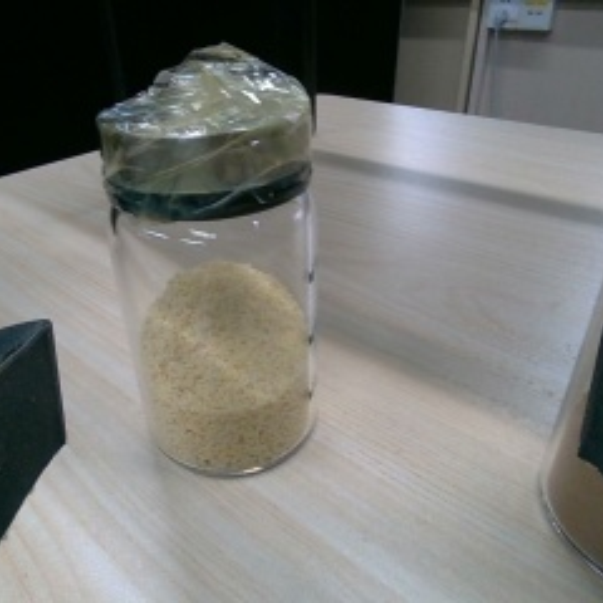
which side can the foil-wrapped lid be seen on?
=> left
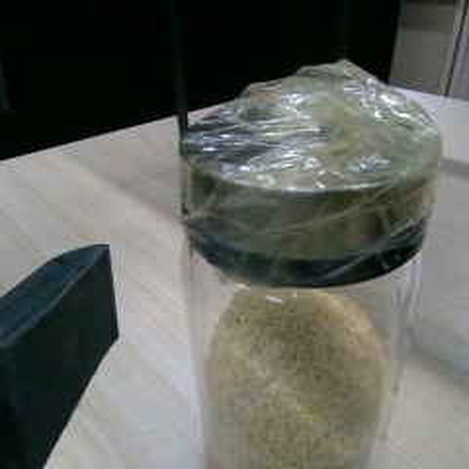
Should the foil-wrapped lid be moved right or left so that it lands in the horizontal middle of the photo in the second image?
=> left
